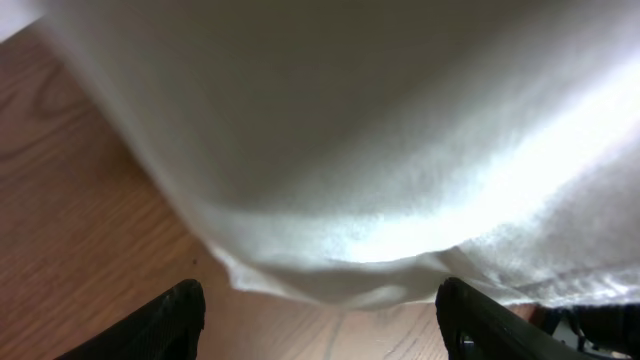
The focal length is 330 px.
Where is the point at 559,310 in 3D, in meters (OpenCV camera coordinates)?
(0.280, 0.154, 0.379)

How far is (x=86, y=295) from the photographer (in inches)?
13.55

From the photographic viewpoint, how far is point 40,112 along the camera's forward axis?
387 millimetres

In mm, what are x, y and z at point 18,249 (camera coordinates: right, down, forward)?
(-328, 75, 347)

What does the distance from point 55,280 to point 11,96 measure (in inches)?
9.04

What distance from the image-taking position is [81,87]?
401mm

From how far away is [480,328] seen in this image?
0.241ft

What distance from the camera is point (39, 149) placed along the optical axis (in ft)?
1.233

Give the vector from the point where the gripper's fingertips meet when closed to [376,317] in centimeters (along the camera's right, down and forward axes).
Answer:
(6.4, 12.6, 28.2)

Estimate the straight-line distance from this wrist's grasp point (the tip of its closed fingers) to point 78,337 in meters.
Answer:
0.370

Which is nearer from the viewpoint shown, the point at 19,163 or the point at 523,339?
the point at 523,339

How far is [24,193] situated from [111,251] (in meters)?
0.119

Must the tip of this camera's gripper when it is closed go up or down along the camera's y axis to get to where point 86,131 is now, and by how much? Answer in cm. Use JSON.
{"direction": "up", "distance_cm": 9.3}

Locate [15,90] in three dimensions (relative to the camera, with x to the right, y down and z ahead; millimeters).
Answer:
(-371, -109, 389)

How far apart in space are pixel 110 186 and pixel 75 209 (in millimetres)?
43

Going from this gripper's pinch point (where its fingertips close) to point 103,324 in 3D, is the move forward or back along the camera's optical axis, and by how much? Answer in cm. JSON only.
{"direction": "forward", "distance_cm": 24.4}

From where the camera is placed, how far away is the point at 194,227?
377 mm

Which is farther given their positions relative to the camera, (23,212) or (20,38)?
(20,38)

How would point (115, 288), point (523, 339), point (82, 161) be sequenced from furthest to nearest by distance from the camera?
point (82, 161) → point (115, 288) → point (523, 339)

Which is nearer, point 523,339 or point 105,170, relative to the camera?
point 523,339

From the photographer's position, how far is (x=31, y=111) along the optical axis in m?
0.386

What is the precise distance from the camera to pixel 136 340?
0.063 metres

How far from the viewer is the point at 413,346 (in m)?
0.375

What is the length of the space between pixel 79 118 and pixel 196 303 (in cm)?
41.1

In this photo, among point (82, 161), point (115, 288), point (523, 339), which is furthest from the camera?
point (82, 161)

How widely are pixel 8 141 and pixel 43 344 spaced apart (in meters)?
0.231

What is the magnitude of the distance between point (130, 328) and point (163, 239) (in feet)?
1.111
